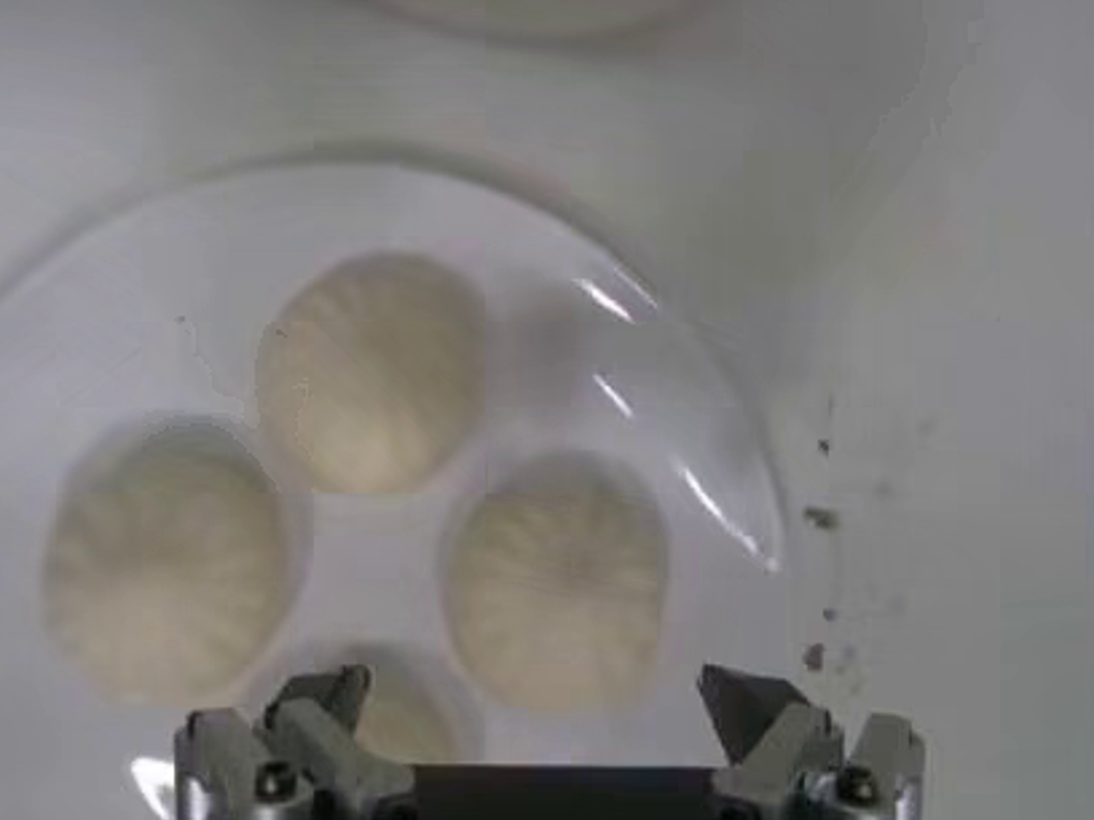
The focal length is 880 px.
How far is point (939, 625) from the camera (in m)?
0.355
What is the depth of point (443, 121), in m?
0.341
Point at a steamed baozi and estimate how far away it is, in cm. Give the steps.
Location: (371, 373)
Edges: (370, 255), (370, 491)
Span in the image = 491 - 255 = 236 px
Real span: about 8.6 cm
Distance = focal length * real span / span in the image = 880 * 8.6 / 236 = 32.1 cm
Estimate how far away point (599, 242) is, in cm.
34.7
